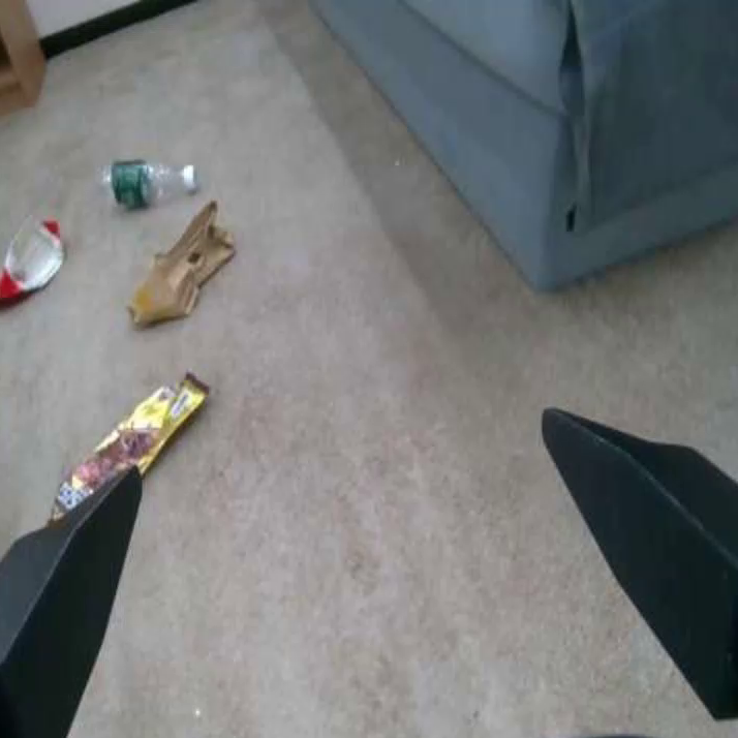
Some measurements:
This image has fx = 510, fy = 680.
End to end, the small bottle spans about 16 cm.
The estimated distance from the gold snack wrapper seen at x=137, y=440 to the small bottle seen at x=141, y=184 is 44 cm.
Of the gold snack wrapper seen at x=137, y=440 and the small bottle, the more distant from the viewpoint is the small bottle.
